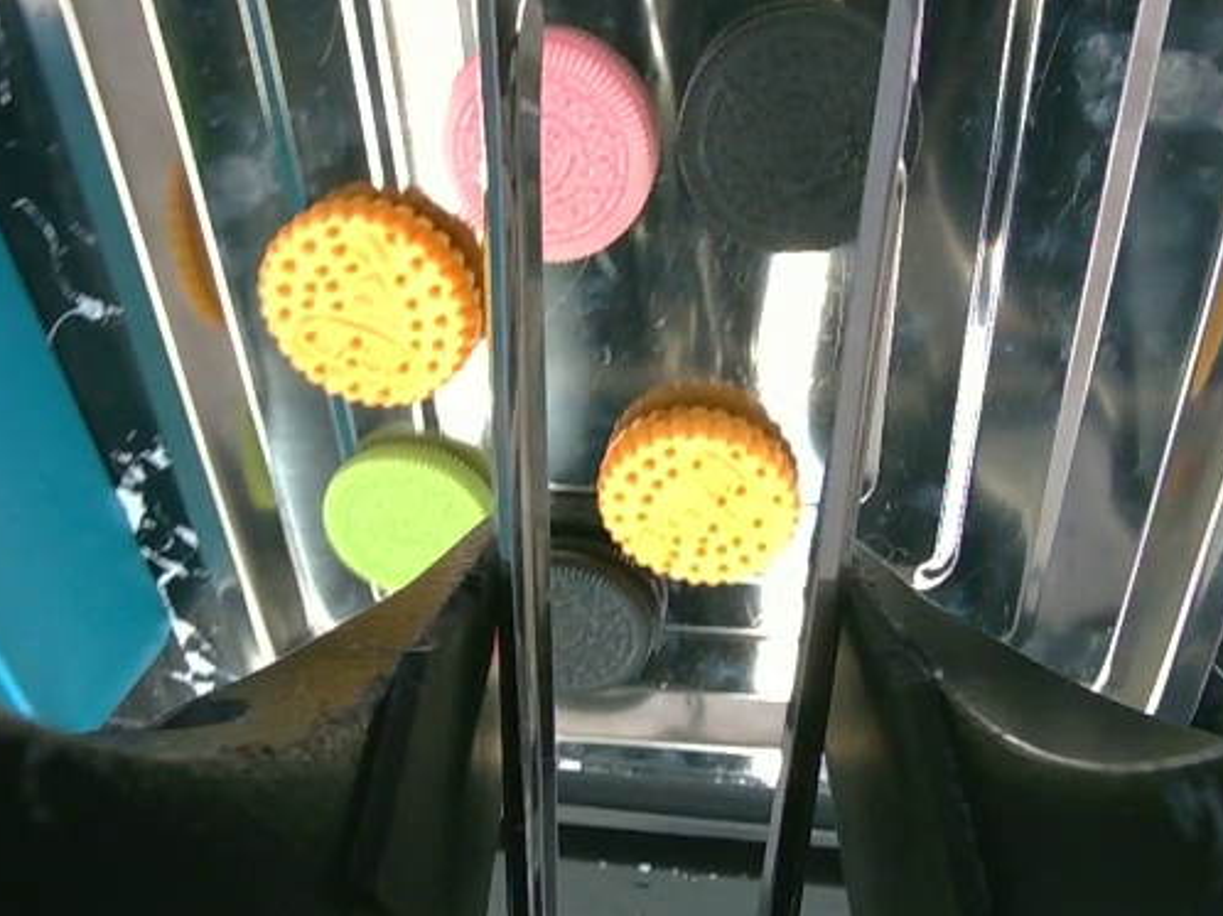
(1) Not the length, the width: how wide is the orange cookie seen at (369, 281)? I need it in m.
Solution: It measures about 0.05 meters.
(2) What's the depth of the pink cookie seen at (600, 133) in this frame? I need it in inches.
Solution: Looks like 7 inches.
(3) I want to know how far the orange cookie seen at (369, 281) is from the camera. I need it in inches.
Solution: It's 8 inches away.
